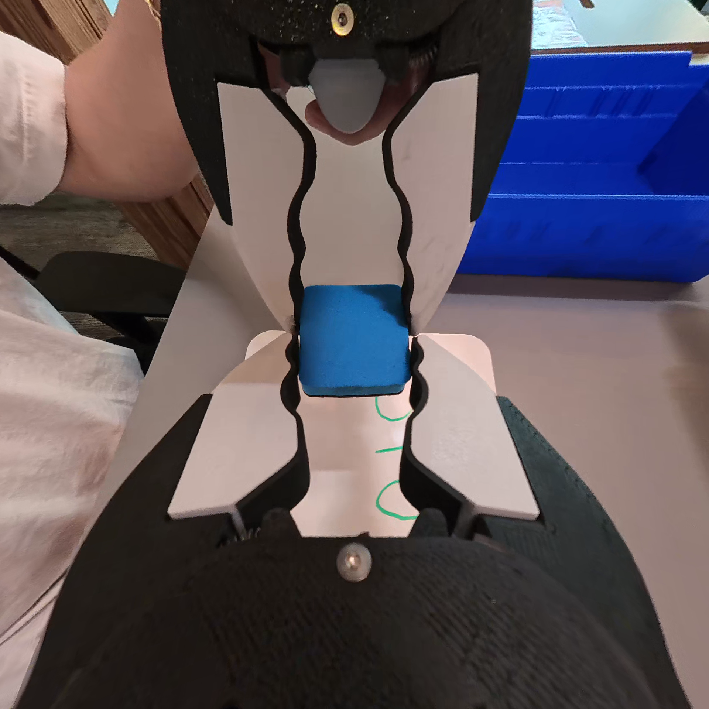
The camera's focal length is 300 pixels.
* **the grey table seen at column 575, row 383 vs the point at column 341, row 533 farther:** The grey table seen at column 575, row 383.
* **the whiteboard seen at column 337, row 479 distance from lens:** 24 cm.
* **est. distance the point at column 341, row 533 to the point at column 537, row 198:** 29 cm.
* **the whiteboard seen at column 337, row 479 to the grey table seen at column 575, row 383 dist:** 22 cm.
